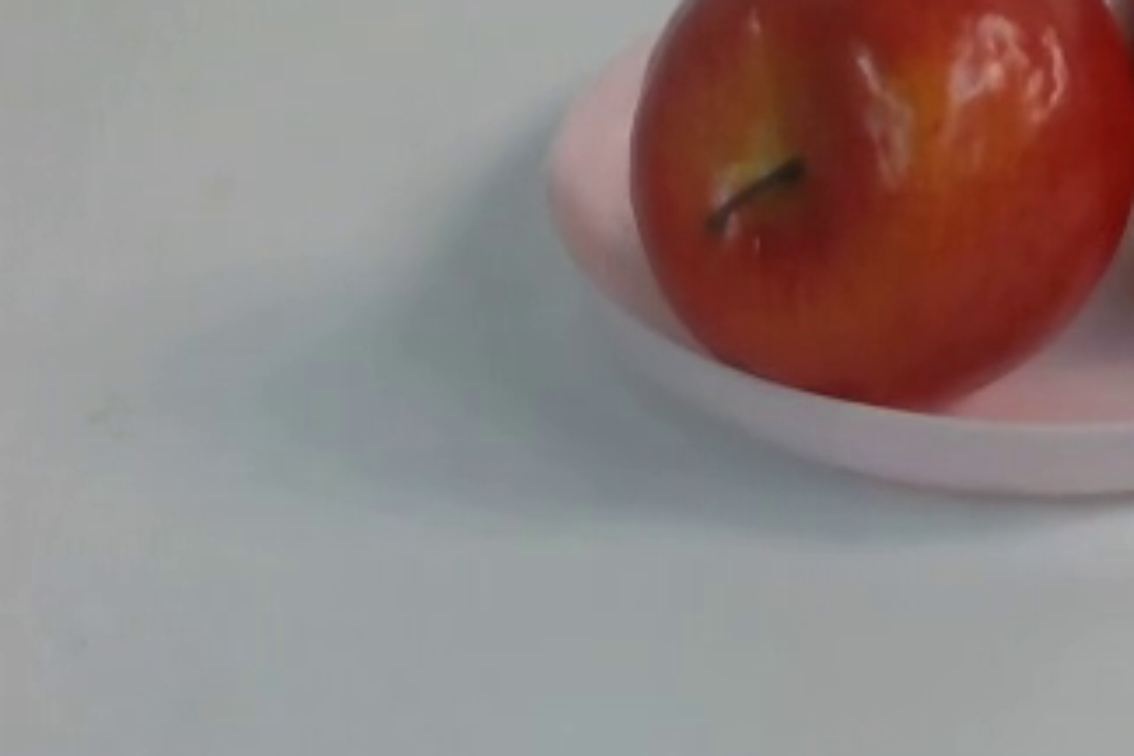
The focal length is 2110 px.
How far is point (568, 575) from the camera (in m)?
0.344
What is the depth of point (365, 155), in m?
0.454
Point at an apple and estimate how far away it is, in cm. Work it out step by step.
Location: (890, 110)
Endpoints: (647, 83), (1132, 205)
Apparent span = √((1132 - 647)² + (205 - 83)²) = 500 px
Real span ≈ 7.7 cm
Distance from the camera = focal length · real span / apparent span = 2110 · 7.7 / 500 = 32.5 cm
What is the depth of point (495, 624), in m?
0.337
